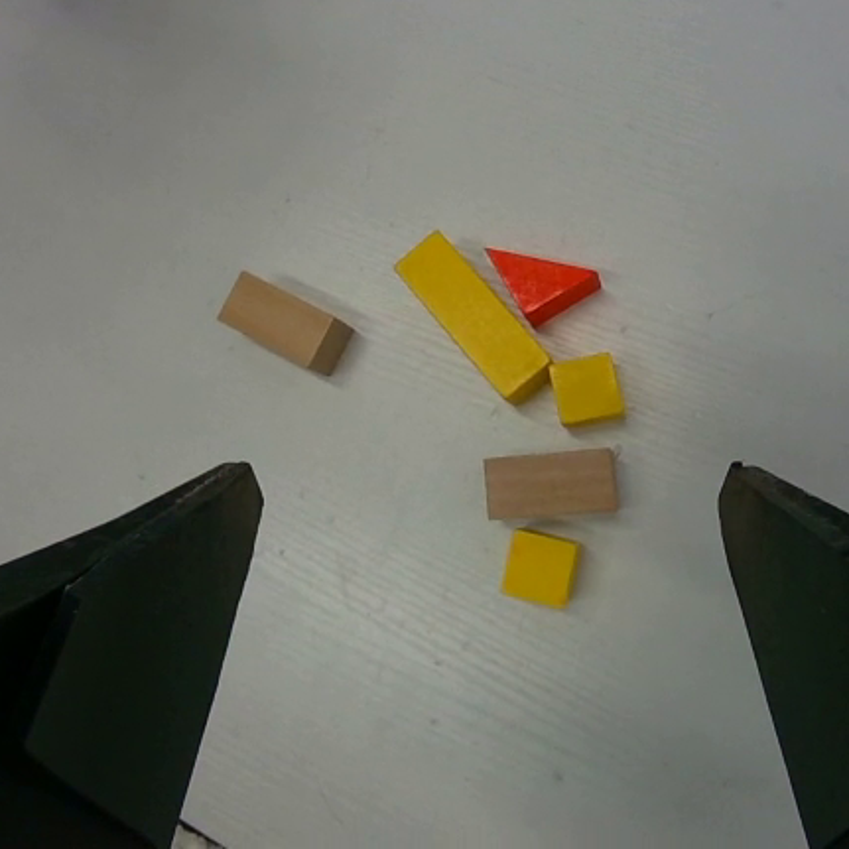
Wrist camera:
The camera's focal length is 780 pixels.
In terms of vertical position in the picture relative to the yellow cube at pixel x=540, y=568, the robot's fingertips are further up.
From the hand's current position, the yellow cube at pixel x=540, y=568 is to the right.
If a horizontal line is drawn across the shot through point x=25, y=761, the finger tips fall above it.
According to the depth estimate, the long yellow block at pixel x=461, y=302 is 31.6 centimetres from the camera.
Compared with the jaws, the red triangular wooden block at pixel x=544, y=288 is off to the right.
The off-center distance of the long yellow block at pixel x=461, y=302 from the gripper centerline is 1.0 centimetres left.
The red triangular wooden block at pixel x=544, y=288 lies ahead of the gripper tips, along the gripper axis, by 14.6 centimetres.
